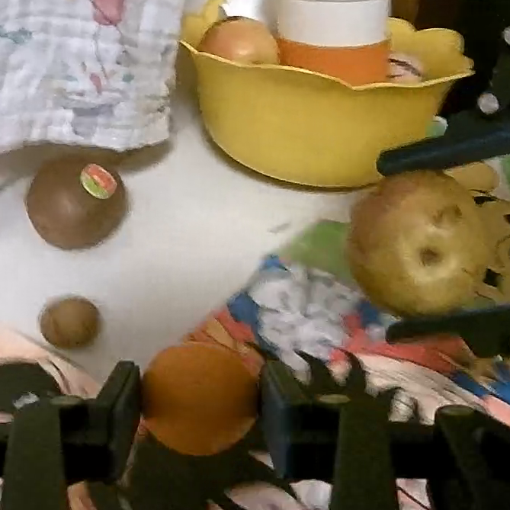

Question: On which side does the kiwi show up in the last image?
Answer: left

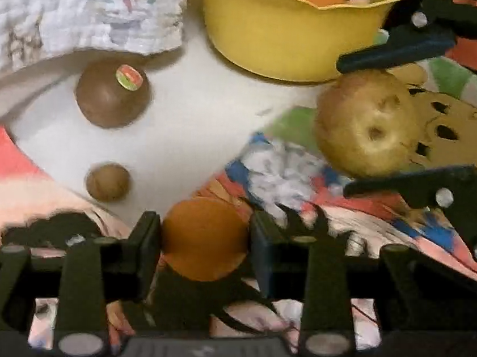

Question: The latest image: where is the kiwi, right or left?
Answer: left

